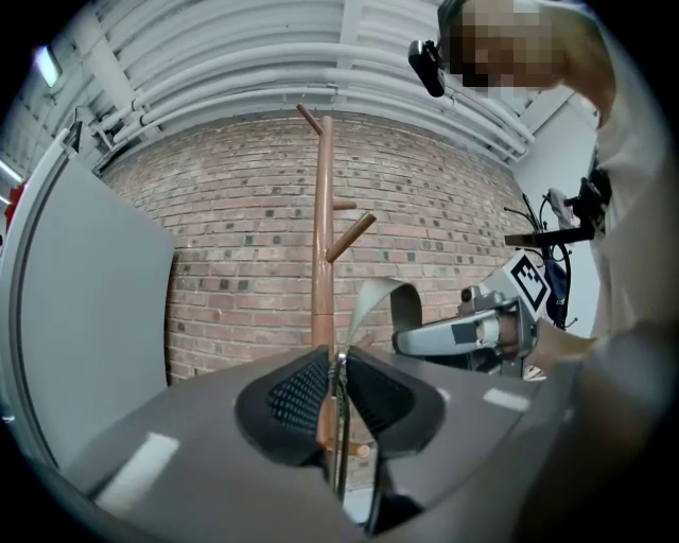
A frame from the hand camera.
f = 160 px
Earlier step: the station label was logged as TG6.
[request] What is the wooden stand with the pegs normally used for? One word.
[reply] Hanging
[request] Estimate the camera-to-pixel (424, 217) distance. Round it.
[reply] I'd say 68 centimeters.
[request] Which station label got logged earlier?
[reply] The station label logged was TG6.
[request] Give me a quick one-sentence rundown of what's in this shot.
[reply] A wrist-style fisheye view shows gripper jaws in front of a wooden stand with pegs against a brick wall, with a person on the right holding another gripper device.
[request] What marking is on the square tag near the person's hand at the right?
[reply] It has a black-and-white blocky fiducial-style pattern.
